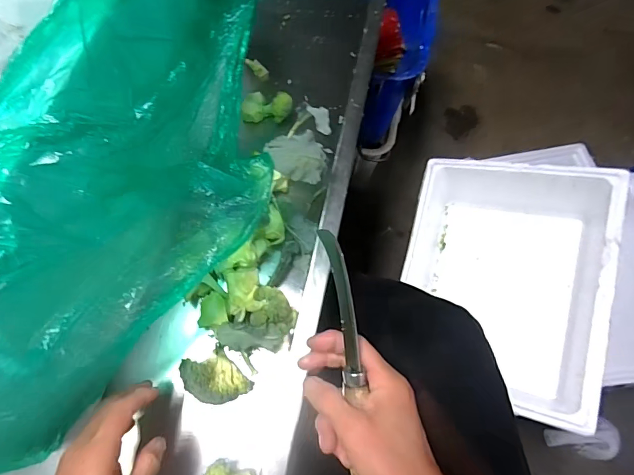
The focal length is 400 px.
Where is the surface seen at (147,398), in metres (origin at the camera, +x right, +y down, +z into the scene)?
(-0.151, 0.144, 0.343)

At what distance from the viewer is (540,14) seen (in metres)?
1.670

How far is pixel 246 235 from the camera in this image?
36.7cm

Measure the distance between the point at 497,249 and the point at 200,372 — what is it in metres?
1.050

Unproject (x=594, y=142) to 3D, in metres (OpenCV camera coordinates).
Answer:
(1.020, -0.354, 1.586)

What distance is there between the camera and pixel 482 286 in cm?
121.1

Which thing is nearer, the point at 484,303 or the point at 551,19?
the point at 484,303

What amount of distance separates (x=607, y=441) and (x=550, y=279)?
0.443 metres

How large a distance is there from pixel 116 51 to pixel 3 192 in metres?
0.142

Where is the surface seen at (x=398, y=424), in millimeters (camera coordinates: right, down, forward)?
(56, 132, 289)

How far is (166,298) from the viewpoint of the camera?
334mm

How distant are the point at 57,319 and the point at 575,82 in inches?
71.67

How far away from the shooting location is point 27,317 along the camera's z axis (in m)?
0.238

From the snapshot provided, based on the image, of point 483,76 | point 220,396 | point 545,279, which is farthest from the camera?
point 483,76

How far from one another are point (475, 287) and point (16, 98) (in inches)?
47.08

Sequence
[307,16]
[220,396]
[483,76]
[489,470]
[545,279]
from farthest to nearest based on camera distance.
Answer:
[483,76], [545,279], [307,16], [220,396], [489,470]

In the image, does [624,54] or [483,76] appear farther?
[483,76]

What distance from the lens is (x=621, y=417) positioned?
1269 millimetres

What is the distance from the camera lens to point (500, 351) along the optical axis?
3.839ft

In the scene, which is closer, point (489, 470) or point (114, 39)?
point (114, 39)

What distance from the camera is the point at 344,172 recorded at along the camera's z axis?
49.4cm

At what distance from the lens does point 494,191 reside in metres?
1.222

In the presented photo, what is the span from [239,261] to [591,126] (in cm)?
163.3
